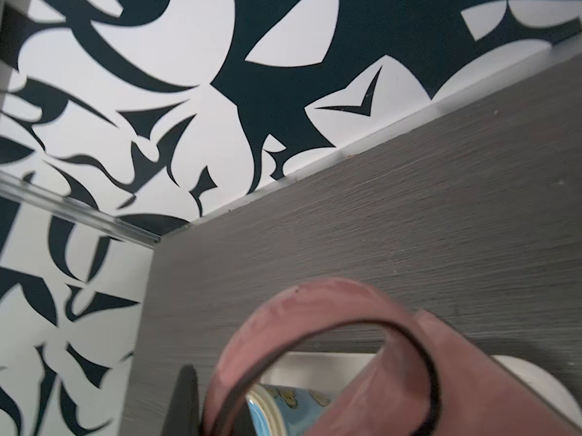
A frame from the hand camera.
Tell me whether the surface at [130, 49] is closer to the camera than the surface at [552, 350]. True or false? False.
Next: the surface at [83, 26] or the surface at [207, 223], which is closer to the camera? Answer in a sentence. Of the surface at [83, 26] and the surface at [207, 223], the lower depth value goes to the surface at [83, 26].
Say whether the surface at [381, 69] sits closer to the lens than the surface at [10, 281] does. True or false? True.
